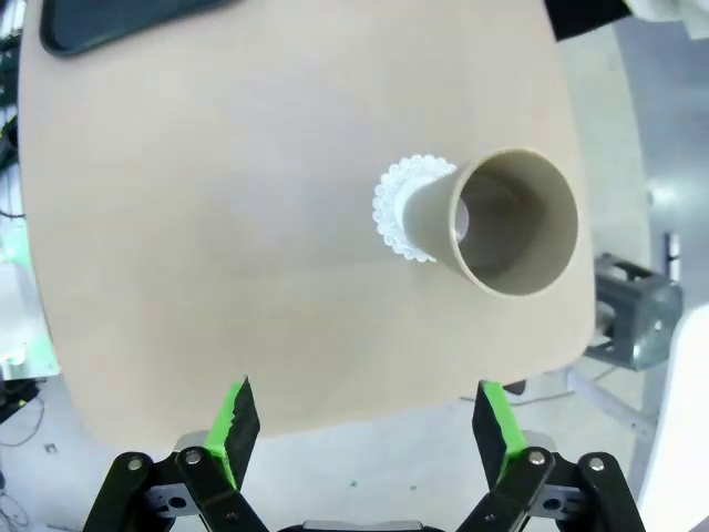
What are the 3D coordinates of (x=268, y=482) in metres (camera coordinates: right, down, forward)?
(-0.322, 0.747, 1.323)

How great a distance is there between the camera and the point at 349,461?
4.391ft

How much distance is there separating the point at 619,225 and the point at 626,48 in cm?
80.4

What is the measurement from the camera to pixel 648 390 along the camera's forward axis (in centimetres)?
151.3

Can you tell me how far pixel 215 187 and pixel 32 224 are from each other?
0.214 metres

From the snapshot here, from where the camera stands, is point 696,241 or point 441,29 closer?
point 441,29

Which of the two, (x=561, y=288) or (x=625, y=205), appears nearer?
(x=561, y=288)

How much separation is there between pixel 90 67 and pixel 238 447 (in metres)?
0.403

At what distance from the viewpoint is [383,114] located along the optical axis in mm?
347

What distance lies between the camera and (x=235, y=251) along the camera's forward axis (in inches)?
13.85

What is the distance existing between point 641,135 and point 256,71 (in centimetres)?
169.1

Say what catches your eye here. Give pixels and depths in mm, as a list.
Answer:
- grey metal box (626,323): 1027 mm

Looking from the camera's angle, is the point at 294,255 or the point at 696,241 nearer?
the point at 294,255

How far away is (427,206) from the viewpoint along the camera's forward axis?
10.45 inches

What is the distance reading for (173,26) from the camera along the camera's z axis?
0.307 metres

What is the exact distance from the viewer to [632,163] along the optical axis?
1330 millimetres

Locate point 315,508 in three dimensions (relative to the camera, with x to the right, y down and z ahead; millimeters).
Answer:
(-157, 877, 1363)

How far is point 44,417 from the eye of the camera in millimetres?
1222
